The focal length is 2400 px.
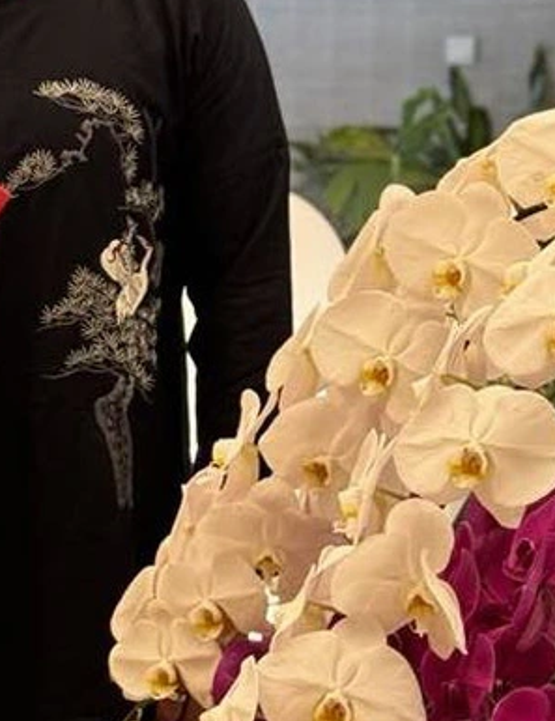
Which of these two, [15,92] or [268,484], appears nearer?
[268,484]

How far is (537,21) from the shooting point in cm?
388

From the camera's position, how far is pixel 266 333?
2.21 meters

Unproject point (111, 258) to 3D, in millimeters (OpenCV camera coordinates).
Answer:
(-149, -91, 2150)

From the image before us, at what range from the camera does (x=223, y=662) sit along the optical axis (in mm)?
982

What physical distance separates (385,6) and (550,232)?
2.98 m

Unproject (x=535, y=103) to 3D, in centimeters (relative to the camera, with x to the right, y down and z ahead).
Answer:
(41, -41, 388)

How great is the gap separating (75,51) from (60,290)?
219 millimetres

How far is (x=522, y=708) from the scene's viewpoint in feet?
3.02

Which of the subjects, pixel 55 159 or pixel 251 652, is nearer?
pixel 251 652

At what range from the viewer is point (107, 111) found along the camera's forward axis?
2.15m

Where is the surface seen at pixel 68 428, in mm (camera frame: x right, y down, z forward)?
(-187, 61, 2142)

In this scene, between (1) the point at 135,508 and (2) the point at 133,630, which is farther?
(1) the point at 135,508

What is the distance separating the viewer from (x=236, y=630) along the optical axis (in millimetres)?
997

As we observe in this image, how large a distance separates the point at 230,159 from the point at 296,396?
1.21 metres

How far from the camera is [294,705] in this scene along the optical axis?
88cm

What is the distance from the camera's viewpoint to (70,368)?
2137 millimetres

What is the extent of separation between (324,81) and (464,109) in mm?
252

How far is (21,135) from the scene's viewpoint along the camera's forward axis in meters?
2.13

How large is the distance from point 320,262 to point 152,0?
1.55 m

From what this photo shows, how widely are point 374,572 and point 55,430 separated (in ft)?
4.18
